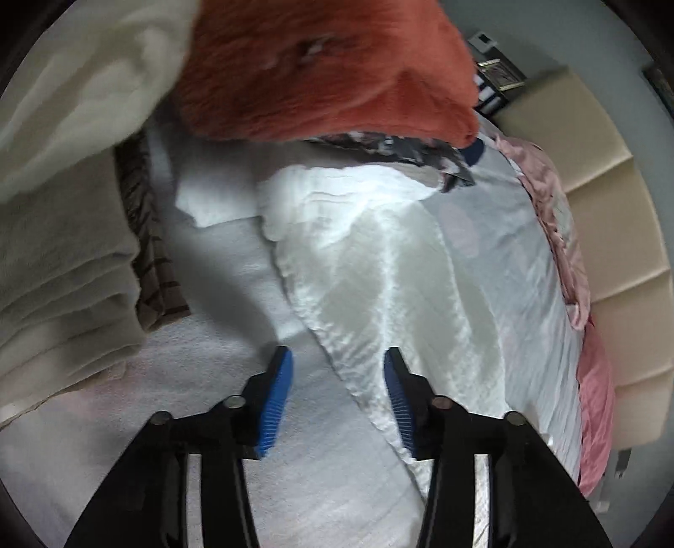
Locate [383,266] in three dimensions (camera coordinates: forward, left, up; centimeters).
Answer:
(17.2, -3.1, 1.3)

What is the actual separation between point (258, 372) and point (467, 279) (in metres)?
0.205

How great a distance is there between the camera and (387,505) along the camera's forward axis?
0.115m

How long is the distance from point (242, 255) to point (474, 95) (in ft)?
0.702

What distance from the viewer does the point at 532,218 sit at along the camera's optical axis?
1.681 ft

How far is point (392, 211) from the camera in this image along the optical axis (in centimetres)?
19.7

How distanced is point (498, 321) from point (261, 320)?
25.2 centimetres

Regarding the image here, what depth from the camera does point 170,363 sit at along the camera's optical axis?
0.297 ft

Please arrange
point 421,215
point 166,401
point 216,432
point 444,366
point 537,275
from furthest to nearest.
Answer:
point 537,275 → point 421,215 → point 444,366 → point 166,401 → point 216,432

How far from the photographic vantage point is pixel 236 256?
12.1 centimetres

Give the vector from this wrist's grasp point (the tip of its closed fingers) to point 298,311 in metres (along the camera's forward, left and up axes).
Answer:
(0.000, 0.019, 0.021)

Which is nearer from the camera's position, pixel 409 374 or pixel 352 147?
pixel 409 374

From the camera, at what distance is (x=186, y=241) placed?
109mm

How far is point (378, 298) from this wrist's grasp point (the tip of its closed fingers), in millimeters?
48

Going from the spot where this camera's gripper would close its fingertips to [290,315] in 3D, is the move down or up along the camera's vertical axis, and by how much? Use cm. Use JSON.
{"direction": "up", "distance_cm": 1.9}

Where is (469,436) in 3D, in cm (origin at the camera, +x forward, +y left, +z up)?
(5.7, -3.7, -4.3)

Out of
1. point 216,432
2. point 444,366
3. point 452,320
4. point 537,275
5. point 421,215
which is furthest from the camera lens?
point 537,275

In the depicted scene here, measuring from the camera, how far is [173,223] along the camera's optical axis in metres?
0.107

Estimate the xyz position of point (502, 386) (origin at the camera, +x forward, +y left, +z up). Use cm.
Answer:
(16.4, -13.2, -8.1)

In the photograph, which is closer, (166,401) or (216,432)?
(216,432)

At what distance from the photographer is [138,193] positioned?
0.294 ft

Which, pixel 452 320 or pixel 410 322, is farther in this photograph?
pixel 452 320

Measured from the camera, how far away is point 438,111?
11.5 cm

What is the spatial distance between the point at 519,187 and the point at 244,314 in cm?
74.6

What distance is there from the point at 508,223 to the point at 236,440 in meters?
0.469

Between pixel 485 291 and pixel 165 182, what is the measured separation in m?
0.290

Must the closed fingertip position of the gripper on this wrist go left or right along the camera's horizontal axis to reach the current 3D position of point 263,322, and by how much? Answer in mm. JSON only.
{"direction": "left", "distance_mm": 35}
